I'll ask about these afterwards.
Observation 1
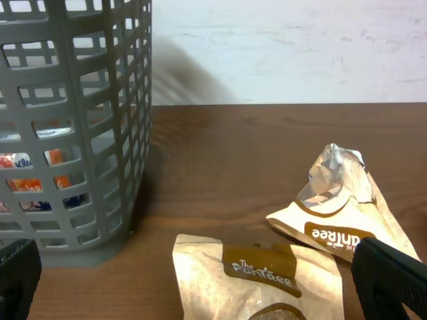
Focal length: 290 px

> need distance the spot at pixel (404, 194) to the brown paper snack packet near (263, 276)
about 25.0 centimetres
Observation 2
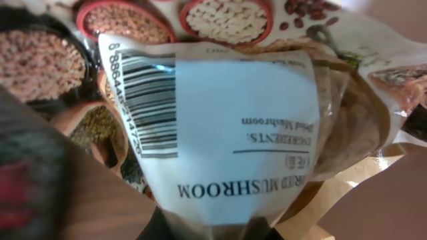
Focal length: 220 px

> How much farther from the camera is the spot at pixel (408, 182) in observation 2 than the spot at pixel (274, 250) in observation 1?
7.7 centimetres
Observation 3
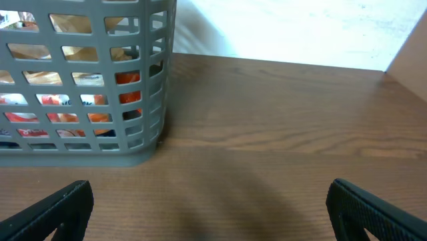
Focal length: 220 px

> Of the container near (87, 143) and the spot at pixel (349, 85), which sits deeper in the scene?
the spot at pixel (349, 85)
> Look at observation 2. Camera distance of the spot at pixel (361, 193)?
about 34.9 centimetres
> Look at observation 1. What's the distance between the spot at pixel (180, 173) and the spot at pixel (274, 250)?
about 18.1 centimetres
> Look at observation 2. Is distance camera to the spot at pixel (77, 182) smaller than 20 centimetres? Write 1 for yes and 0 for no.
0
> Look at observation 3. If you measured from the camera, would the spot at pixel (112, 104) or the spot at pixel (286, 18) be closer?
the spot at pixel (112, 104)
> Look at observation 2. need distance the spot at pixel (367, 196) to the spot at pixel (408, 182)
about 7.7 centimetres
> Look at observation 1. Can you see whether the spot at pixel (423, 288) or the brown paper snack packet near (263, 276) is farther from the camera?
the brown paper snack packet near (263, 276)
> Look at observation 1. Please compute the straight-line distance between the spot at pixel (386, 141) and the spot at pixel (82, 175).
about 47.2 centimetres
